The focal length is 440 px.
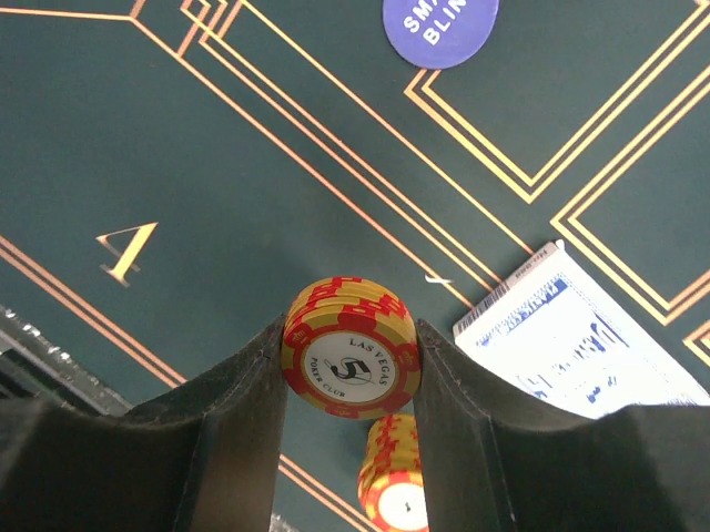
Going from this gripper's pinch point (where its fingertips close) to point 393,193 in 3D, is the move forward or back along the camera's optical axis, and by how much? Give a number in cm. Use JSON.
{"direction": "forward", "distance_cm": 6.4}

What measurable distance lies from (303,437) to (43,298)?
179 millimetres

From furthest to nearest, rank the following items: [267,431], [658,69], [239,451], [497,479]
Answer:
1. [658,69]
2. [267,431]
3. [239,451]
4. [497,479]

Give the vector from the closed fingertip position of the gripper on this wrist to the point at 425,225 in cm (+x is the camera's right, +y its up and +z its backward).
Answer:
(3.6, 4.2, -6.6)

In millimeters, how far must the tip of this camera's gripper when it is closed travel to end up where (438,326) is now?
94

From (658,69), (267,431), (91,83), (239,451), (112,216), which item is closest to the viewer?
(239,451)

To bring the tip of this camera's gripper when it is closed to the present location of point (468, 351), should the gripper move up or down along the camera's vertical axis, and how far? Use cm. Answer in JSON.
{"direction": "down", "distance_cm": 2.0}

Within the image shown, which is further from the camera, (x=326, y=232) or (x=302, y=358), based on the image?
(x=326, y=232)

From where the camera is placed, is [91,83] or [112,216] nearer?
[91,83]

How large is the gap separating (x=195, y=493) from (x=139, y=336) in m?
0.226

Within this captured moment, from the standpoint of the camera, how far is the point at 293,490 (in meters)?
0.278

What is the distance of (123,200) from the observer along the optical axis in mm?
234

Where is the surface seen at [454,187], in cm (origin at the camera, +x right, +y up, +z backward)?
(4.7, 4.0, -20.8)

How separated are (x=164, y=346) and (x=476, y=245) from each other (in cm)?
18.8

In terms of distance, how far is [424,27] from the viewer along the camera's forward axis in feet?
0.611

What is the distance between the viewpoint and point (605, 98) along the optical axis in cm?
18.8

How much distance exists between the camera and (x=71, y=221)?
242 mm

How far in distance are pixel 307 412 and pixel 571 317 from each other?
15.5 cm

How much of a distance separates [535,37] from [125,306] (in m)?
0.254

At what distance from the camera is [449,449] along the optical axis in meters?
0.088

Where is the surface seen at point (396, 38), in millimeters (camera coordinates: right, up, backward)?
(18, 102, -189)

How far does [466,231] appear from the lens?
0.213m

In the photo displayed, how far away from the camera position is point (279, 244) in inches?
9.02

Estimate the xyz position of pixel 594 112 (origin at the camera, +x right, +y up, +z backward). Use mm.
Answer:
(105, 70, -190)

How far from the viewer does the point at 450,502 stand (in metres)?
0.088

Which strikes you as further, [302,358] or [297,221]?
[297,221]

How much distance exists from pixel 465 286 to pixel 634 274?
0.263 feet
